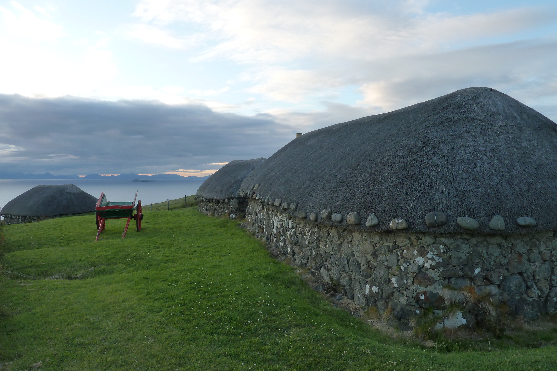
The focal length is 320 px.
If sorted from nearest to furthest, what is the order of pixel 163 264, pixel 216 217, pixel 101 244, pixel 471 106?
pixel 471 106 < pixel 163 264 < pixel 101 244 < pixel 216 217

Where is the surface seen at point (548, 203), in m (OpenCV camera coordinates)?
(6.14, 0.41, 7.16)

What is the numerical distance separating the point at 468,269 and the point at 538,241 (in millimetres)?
1855

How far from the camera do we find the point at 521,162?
25.7 feet

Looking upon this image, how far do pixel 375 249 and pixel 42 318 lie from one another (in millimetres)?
8325

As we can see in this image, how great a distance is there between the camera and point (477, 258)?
23.1 feet

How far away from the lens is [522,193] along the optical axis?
7.24 m

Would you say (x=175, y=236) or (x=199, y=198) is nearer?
(x=175, y=236)

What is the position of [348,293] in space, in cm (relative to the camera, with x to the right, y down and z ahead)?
(200, 310, 902)

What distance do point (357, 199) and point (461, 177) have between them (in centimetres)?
255

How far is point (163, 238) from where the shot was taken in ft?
53.7

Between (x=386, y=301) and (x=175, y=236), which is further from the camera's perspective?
(x=175, y=236)

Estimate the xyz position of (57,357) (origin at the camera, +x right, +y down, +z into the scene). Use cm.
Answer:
(-418, 326, 596)

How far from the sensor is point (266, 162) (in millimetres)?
21422

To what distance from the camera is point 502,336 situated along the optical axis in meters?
6.75

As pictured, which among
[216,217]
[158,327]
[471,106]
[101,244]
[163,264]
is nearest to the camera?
[158,327]

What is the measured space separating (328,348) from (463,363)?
2.38 metres

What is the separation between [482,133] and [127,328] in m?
10.1

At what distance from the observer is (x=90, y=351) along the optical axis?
614 cm

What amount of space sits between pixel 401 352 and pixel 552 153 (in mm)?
6702

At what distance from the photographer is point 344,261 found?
9.16 m

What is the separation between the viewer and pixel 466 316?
6.83m
